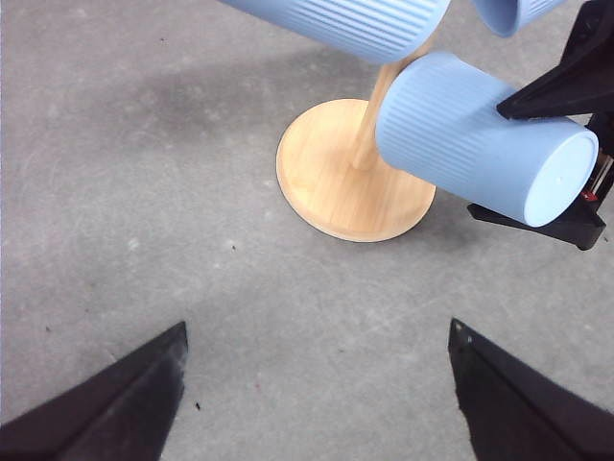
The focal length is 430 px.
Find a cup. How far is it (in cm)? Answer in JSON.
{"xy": [442, 132], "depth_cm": 25.2}
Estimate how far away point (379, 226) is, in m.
0.384
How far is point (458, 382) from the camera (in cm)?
11.7
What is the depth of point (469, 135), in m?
0.244
